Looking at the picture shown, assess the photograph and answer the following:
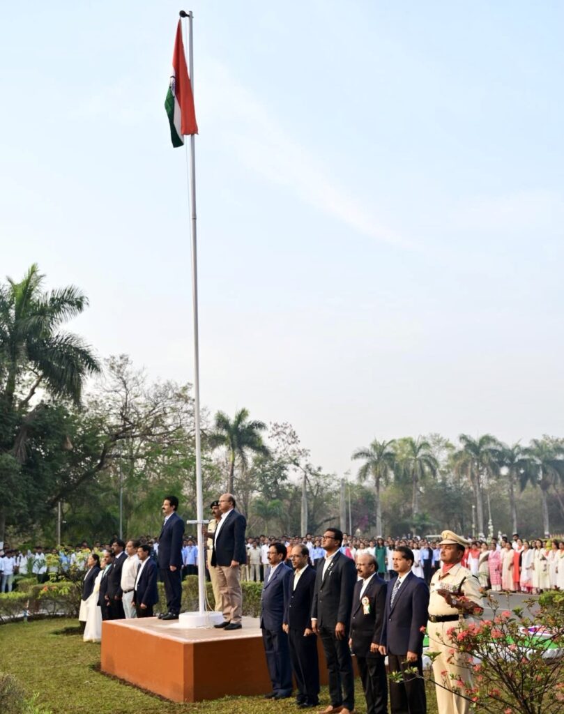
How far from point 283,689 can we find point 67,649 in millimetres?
5688

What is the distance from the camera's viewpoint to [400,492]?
73.3 metres

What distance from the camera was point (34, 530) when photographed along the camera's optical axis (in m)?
34.3

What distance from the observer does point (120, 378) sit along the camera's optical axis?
3691 centimetres

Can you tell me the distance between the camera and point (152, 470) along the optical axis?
37000 mm

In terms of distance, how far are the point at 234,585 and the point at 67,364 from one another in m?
22.3

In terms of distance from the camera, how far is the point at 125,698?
28.7 ft

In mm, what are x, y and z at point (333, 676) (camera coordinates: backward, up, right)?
(-7727, -2928, 473)

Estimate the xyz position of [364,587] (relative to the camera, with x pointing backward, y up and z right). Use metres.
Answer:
(-7.45, -2.04, 0.73)

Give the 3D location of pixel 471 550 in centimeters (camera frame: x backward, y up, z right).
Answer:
(-2711, -622, 609)

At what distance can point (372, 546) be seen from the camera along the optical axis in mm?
30375

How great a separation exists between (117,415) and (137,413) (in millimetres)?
857

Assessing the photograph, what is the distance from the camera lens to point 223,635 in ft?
29.1

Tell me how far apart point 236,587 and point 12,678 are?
3585 mm

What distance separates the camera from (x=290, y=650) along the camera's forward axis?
332 inches

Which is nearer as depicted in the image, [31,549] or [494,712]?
[494,712]

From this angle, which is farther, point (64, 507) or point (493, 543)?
point (64, 507)

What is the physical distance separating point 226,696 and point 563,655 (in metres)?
4.38

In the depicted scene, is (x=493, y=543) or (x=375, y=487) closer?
(x=493, y=543)

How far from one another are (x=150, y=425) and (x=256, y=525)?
26.0 meters

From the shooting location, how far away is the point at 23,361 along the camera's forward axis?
1192 inches

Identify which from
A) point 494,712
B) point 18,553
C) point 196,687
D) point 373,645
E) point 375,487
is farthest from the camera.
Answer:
point 375,487

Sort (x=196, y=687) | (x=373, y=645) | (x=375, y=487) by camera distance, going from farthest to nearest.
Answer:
1. (x=375, y=487)
2. (x=196, y=687)
3. (x=373, y=645)
